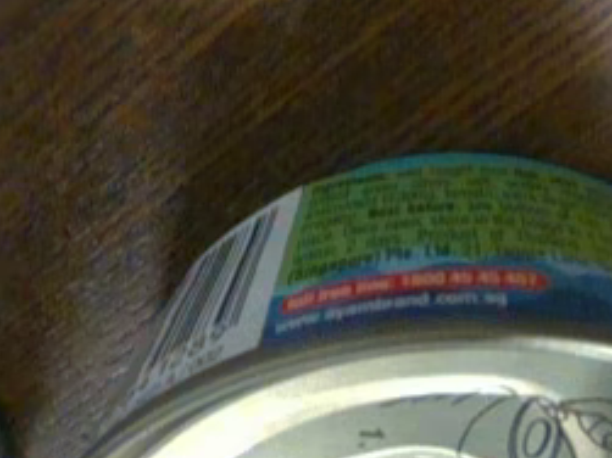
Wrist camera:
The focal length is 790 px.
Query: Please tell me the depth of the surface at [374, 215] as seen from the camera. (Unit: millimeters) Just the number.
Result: 70
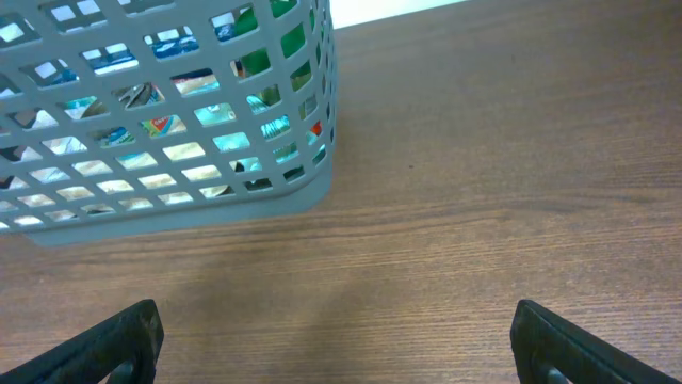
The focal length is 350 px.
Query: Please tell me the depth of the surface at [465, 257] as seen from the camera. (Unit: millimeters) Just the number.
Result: 244
